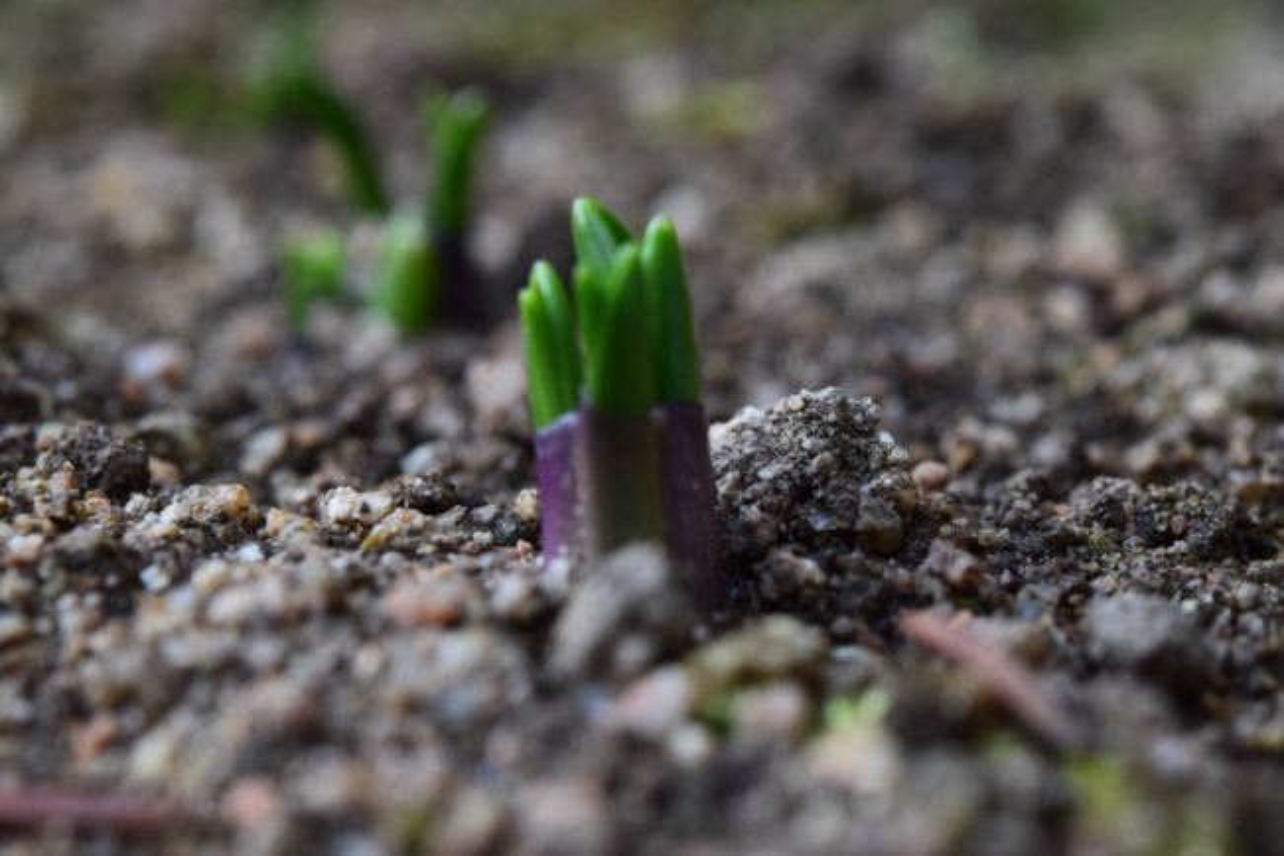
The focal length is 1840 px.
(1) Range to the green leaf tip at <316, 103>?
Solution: Approximately 33.9cm.
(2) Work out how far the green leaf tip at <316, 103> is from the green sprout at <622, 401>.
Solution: Approximately 15.3cm.
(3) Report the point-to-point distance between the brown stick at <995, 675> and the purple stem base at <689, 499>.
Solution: Approximately 4.2cm.
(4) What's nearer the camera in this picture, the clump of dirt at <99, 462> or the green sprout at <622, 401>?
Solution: The green sprout.
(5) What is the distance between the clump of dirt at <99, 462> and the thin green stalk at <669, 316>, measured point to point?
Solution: Approximately 8.3cm.
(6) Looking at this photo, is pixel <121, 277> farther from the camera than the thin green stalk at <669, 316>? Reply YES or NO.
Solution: YES.
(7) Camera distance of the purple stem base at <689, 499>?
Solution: Approximately 21.6cm.
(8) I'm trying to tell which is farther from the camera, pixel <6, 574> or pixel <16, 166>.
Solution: Pixel <16, 166>.
